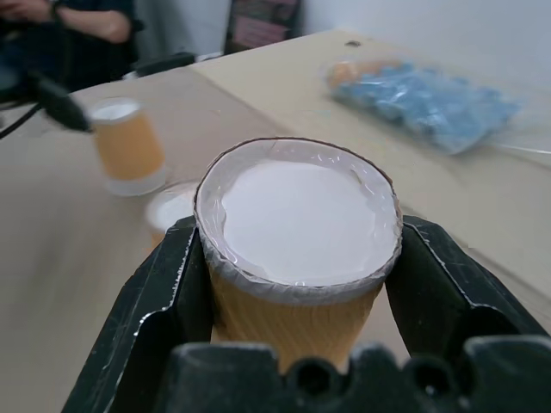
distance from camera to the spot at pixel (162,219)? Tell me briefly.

The depth of the spot at pixel (162,219) is 0.228 m.

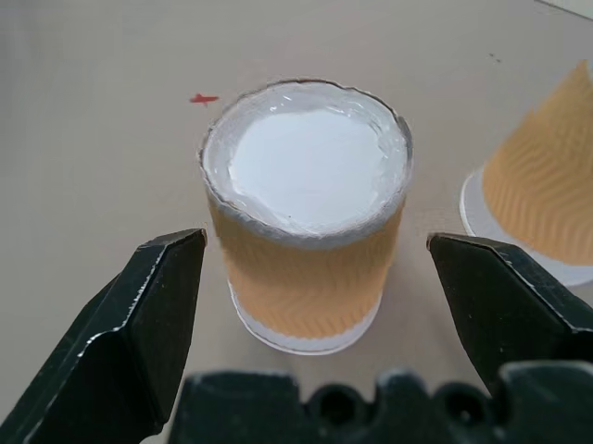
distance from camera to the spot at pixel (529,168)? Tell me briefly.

The depth of the spot at pixel (529,168) is 0.134 m.

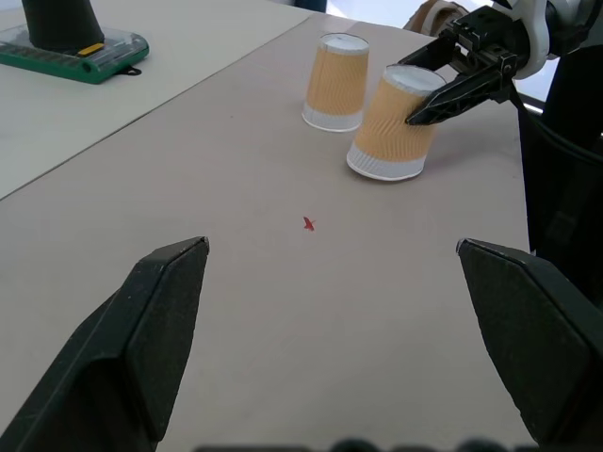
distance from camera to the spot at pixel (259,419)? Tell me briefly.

The depth of the spot at pixel (259,419) is 0.178 m.

